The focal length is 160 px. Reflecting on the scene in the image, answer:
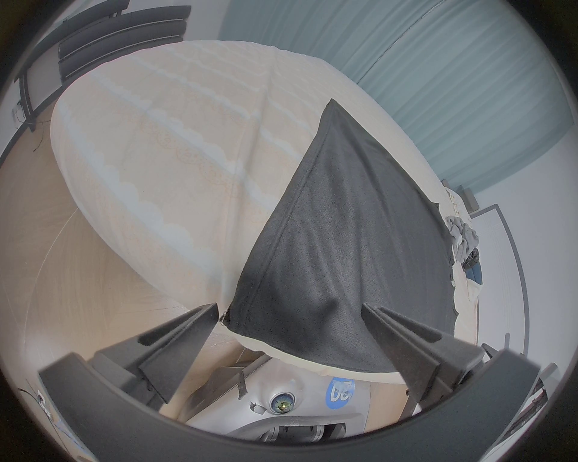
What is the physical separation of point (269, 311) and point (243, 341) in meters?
0.037

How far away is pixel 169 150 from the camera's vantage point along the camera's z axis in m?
0.106

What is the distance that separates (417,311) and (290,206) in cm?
26.1

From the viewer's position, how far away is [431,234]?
0.323 m

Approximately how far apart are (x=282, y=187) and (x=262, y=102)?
0.478 ft

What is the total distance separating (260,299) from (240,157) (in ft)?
0.407

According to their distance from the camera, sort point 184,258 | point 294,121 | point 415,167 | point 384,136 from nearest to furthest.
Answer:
point 184,258
point 294,121
point 384,136
point 415,167

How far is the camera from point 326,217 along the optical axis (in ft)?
0.520

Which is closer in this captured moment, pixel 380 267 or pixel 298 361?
pixel 298 361

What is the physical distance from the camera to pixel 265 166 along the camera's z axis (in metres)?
0.147

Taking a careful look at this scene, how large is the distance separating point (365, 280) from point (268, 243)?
0.114 meters

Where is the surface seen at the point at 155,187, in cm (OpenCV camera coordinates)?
(-10.2, -3.3, 9.5)

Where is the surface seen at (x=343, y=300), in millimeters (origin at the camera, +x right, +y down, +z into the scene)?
(51, 65, 135)

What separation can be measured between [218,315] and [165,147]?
0.476 ft

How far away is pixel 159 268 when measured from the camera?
9.2 cm

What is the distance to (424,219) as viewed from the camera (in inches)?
12.53

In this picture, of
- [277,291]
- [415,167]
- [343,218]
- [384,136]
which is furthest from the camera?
[415,167]

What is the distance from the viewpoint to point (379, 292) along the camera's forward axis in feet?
0.532

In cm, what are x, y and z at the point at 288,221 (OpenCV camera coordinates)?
(0.0, -0.8, 13.7)

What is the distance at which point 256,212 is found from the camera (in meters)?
0.126

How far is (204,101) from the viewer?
13.9 cm

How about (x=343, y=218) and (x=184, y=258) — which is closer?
(x=184, y=258)
